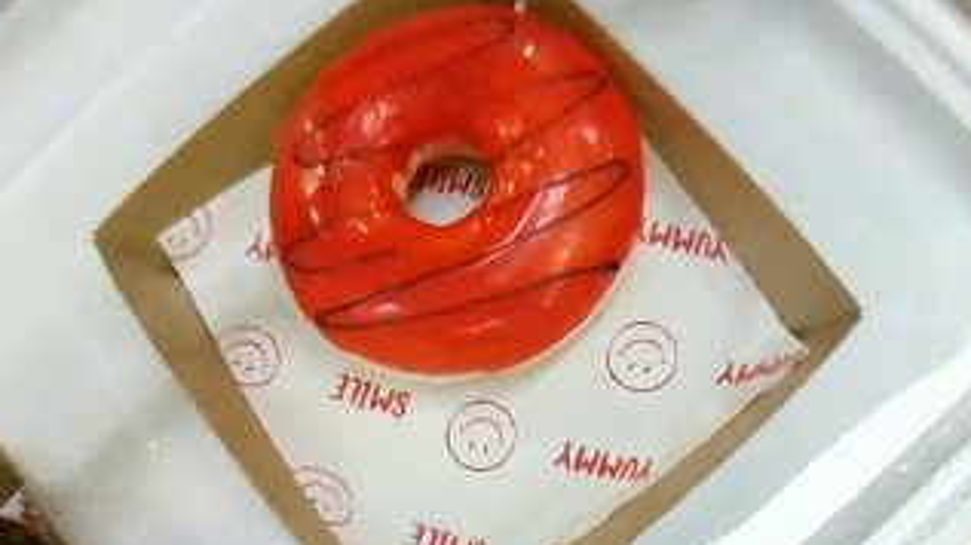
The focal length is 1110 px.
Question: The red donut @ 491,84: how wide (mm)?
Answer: It measures about 87 mm.

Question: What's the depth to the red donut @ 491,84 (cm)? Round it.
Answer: That's 25 cm.

